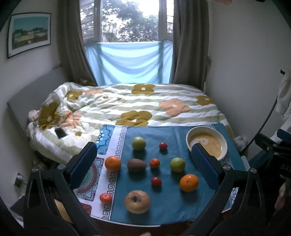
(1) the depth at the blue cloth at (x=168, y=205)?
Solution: 0.240 m
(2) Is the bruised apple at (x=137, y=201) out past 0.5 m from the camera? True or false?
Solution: false
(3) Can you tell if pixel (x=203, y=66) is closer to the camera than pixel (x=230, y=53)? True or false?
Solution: false
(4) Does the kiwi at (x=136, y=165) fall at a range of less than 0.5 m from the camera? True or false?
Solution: true
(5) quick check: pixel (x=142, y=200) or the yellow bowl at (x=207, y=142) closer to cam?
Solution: pixel (x=142, y=200)
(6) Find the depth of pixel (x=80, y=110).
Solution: 0.988 m
